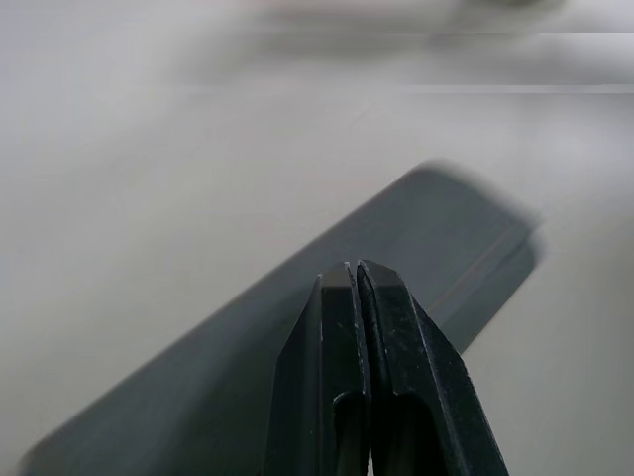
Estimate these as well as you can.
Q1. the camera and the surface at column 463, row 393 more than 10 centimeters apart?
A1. no

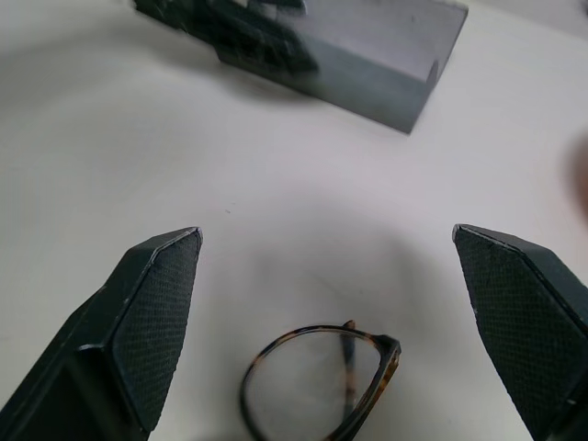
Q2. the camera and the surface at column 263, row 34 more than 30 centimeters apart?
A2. no

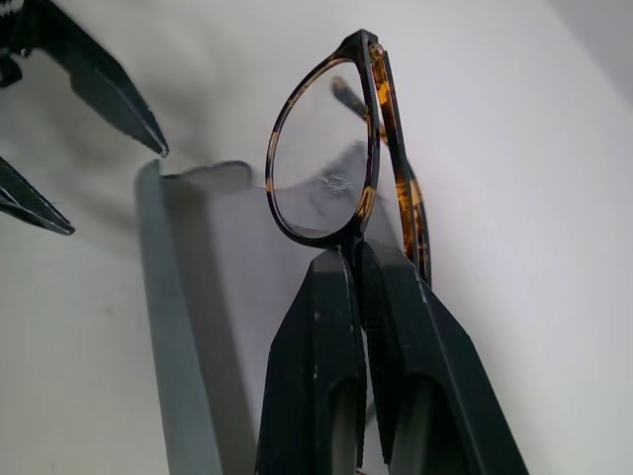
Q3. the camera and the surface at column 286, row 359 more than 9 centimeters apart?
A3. no

